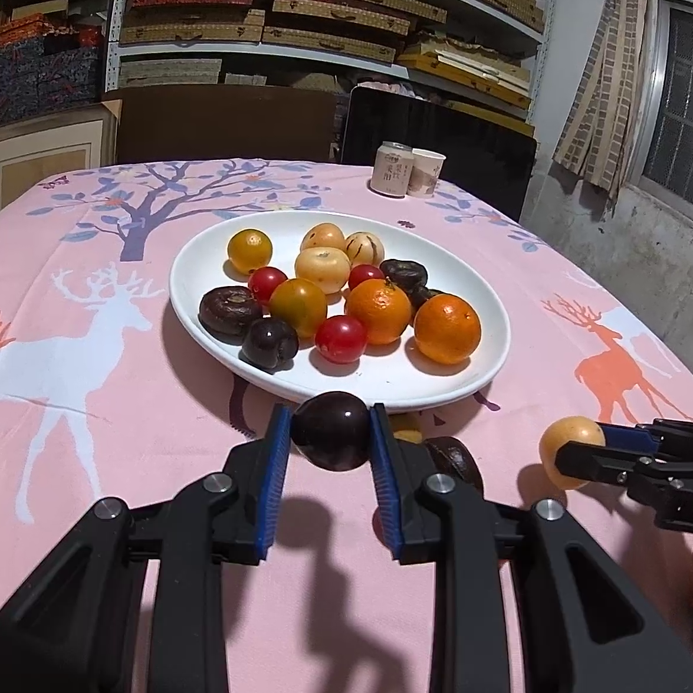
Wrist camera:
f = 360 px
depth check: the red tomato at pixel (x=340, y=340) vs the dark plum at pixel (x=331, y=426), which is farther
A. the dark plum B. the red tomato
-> B. the red tomato
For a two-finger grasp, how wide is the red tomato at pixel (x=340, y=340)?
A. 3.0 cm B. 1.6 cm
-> A. 3.0 cm
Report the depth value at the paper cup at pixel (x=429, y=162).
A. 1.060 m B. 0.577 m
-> B. 0.577 m
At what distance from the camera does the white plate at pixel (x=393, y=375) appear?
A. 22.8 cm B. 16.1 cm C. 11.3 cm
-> A. 22.8 cm
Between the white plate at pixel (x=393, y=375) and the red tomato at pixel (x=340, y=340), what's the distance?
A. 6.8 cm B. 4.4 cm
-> B. 4.4 cm
